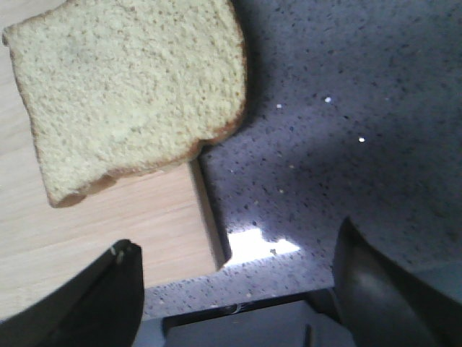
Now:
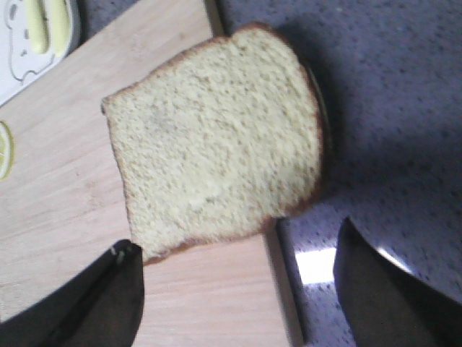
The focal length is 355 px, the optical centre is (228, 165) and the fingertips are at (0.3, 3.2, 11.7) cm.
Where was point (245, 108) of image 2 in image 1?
[174, 38]
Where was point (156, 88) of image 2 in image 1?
[73, 17]
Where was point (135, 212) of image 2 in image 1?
[46, 150]
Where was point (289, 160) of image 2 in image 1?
[216, 86]
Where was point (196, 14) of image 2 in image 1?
out of view
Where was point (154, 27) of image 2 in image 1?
out of view
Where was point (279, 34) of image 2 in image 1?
out of view
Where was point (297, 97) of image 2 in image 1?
[224, 28]
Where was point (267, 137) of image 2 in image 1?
[195, 65]
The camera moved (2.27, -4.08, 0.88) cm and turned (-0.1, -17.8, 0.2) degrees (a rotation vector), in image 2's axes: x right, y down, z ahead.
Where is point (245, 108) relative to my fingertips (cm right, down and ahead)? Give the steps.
Same point in image 1: (174, 38)
Lens distortion: small
Without the rotation = (174, 38) rotated by (0.1, 17.8, -0.2) degrees = (285, 37)
Shift in y = 37 − 108 = -71 px
Pixels from centre = 37 − 165 = -128 px
Depth = (focal length × move down − pixels from centre × move ahead) / shift = (355 × (-4.08) − (-128) × 0.88) / (-71) = (-1448.4 − (-112.64)) / (-71) = -1335.76 / (-71) = 18.8 cm
Right of the camera = (x − centre x) × depth / focal length = (245 − 228) × 18.8 / 355 = 0.9 cm
Down from the camera = (y − centre y) × depth / focal length = (108 − 165) × 18.8 / 355 = -3.0 cm
From the fingertips = (right, down, depth) − fingertips = (0.9, -3.0, 18.8) − (0.3, 3.2, 11.7) = (0.6, -6.2, 7.1) cm
Is that point where the fingertips would close? no
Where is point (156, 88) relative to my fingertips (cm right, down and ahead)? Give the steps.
Same point in image 1: (73, 17)
Lens distortion: small
Without the rotation = (73, 17) rotated by (0.1, 17.8, -0.2) degrees = (191, 28)
Shift in y = 28 − 88 = -60 px
Pixels from centre = 28 − 165 = -137 px
Depth = (focal length × move down − pixels from centre × move ahead) / shift = (355 × (-4.08) − (-137) × 0.88) / (-60) = (-1448.4 − (-120.56)) / (-60) = -1327.84 / (-60) = 22.1 cm
Right of the camera = (x − centre x) × depth / focal length = (156 − 228) × 22.1 / 355 = -4.5 cm
Down from the camera = (y − centre y) × depth / focal length = (88 − 165) × 22.1 / 355 = -4.8 cm
From the fingertips = (right, down, depth) − fingertips = (-4.5, -4.8, 22.1) − (0.3, 3.2, 11.7) = (-4.8, -8.0, 10.4) cm
Is that point where the fingertips would close? no
